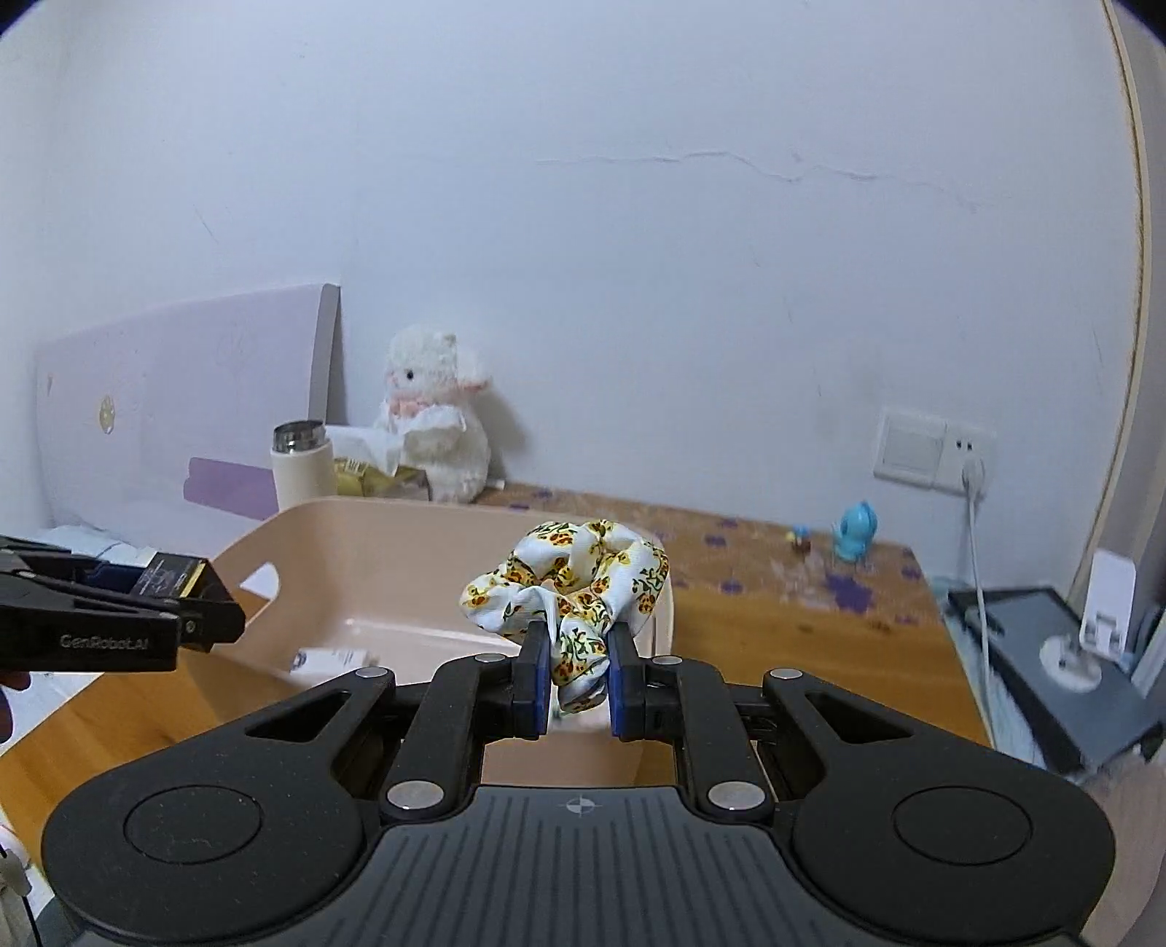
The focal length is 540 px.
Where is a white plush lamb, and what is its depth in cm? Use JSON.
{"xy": [431, 379], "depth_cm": 63.8}
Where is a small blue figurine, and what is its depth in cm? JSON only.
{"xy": [856, 530], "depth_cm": 58.2}
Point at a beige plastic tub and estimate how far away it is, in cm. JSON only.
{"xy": [370, 573], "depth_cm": 43.0}
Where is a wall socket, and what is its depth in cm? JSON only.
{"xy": [925, 452], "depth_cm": 59.2}
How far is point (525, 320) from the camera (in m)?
0.68
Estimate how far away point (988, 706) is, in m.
0.43
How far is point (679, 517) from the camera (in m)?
0.70
